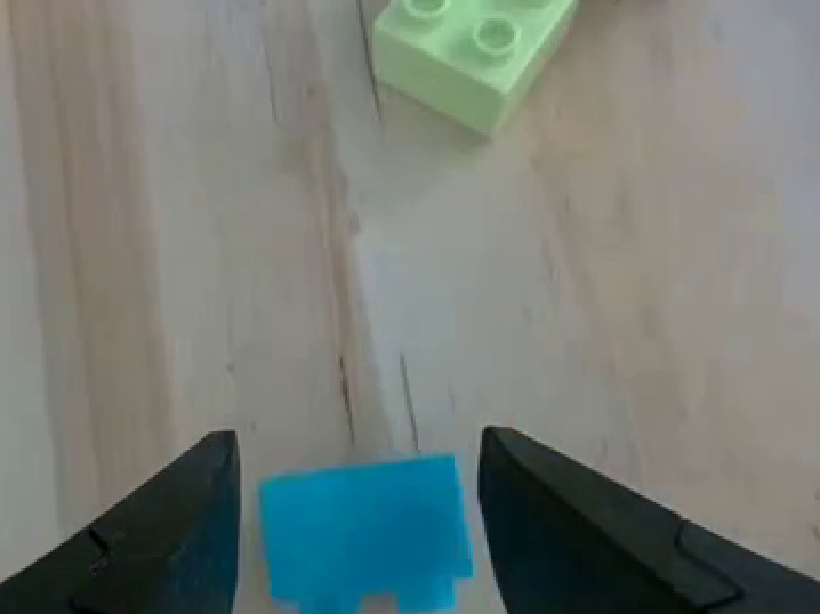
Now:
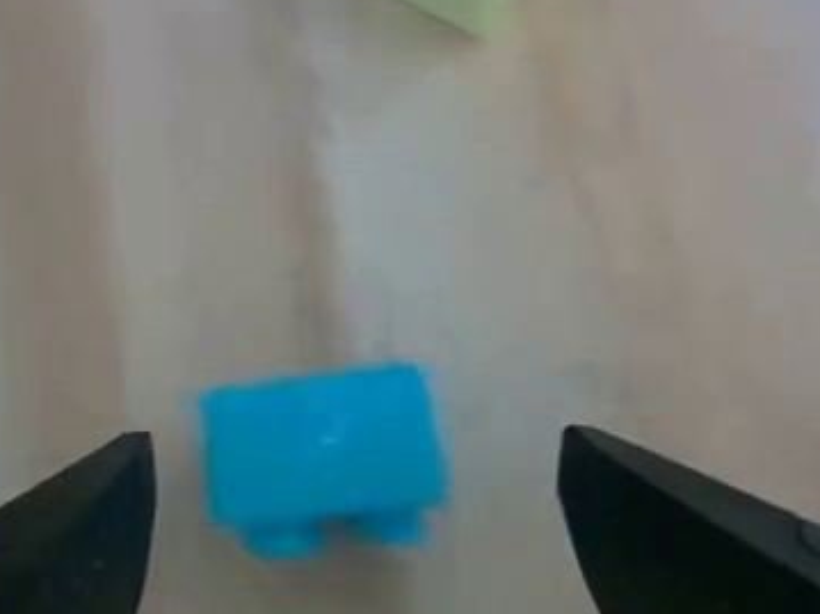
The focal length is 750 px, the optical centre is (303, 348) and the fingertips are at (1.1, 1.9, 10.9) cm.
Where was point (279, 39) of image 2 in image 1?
[310, 140]
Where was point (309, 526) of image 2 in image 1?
[357, 598]
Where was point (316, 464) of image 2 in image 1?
[362, 545]
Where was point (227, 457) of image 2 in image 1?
[280, 540]
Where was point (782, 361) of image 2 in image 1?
[764, 439]
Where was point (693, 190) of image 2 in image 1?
[685, 285]
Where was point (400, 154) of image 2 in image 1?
[422, 249]
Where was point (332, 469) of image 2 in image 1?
[377, 548]
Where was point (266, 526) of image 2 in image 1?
[319, 599]
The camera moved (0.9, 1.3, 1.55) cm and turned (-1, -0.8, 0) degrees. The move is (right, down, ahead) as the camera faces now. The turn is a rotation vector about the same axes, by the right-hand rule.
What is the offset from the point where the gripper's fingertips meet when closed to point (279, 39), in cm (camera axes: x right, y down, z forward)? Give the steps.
In image 1: (310, 140)
Lens distortion: small
Without the rotation = (310, 140) rotated by (1, 0.8, 0) degrees = (321, 126)
Shift in y = 126 - 39 = 87 px
Pixels from centre = 126 - 348 = -222 px
Depth = (focal length * move down - pixels from centre * move ahead) / shift = (750 * 1.3 - (-222) * 1.55) / 87 = (975 - (-344.1)) / 87 = 1319.1 / 87 = 15.2 cm
Right of the camera = (x - centre x) * depth / focal length = (279 - 303) * 15.2 / 750 = -0.5 cm
Down from the camera = (y - centre y) * depth / focal length = (39 - 348) * 15.2 / 750 = -6.3 cm
Offset = (right, down, depth) - fingertips = (-0.5, -6.3, 15.2) - (1.1, 1.9, 10.9) = (-1.6, -8.2, 4.3) cm
If I closed now, would that point be between the fingertips? no
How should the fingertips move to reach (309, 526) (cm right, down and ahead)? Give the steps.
In image 1: (357, 598)
Lens distortion: small
Without the rotation = (357, 598) rotated by (1, 0.8, 0) degrees = (367, 584)
Shift in x = 367 - 309 = 58 px
Pixels from centre = 367 - 303 = 64 px
Depth = (focal length * move right - pixels from centre * move ahead) / shift = (750 * 0.9 - 64 * 1.55) / 58 = (675 - 99.2) / 58 = 575.8 / 58 = 9.9 cm
Right of the camera = (x - centre x) * depth / focal length = (309 - 303) * 9.9 / 750 = 0.1 cm
Down from the camera = (y - centre y) * depth / focal length = (526 - 348) * 9.9 / 750 = 2.3 cm
Offset = (right, down, depth) - fingertips = (0.1, 2.3, 9.9) - (1.1, 1.9, 10.9) = (-1.0, 0.4, -1.0) cm
If I closed now, would that point be between the fingertips? yes
